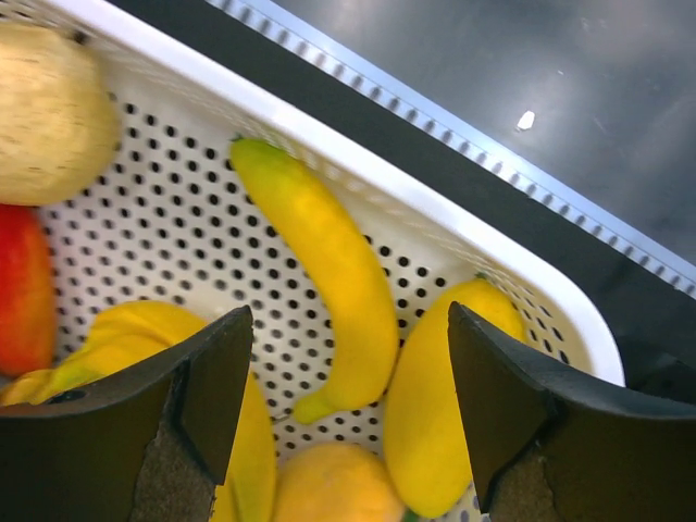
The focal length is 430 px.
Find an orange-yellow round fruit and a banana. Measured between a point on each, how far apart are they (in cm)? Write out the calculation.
Orange-yellow round fruit: pixel (332, 484), depth ≈ 21.4 cm
Banana: pixel (337, 272), depth ≈ 20.4 cm
Offset across the image ≈ 10.7 cm
Depth offset = 21.4 - 20.4 = 1.0 cm
Straight-line distance = √(offset across the image² + depth offset²) = √(10.7² + 1.0²) = 10.7 cm
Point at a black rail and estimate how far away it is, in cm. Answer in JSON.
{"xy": [522, 207], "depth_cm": 23.0}
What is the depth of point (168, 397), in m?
0.08
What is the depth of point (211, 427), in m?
0.11
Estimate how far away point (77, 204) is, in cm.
23.6
